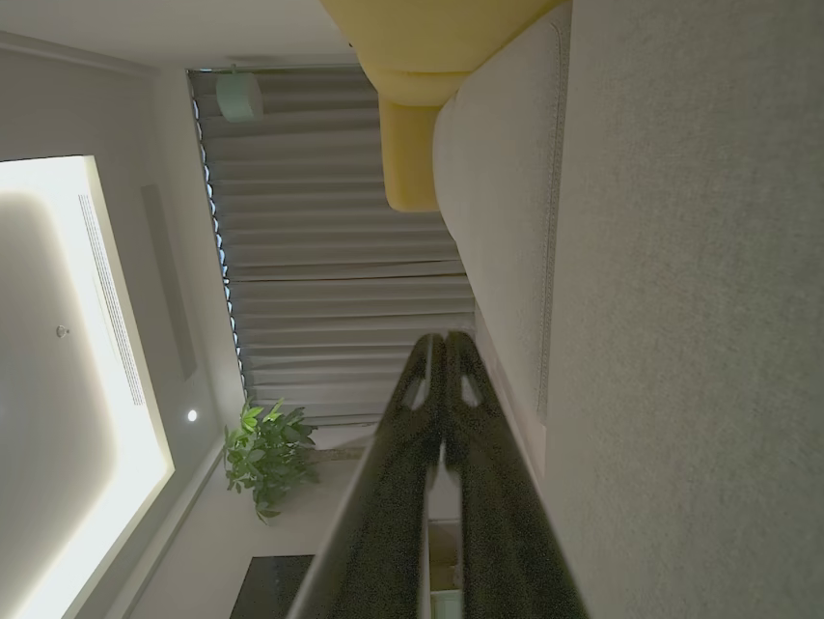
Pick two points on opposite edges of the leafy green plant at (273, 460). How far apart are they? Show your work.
Real size ≈ 58.1 cm
Edges: (225, 465), (308, 457)
Size in the image = √((308 − 225)² + (465 − 457)²) = 83 px
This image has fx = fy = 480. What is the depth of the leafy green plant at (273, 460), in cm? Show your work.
Distance from the camera = focal length × real size / size in the image = 480 × 58.1 / 83 = 336.0 cm
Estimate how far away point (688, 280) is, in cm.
19.1
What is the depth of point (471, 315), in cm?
398.4
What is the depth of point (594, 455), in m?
0.295
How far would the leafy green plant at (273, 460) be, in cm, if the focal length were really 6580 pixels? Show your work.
Distance from the camera = focal length × real size / size in the image = 6580 × 58.1 / 83 = 4606.0 cm
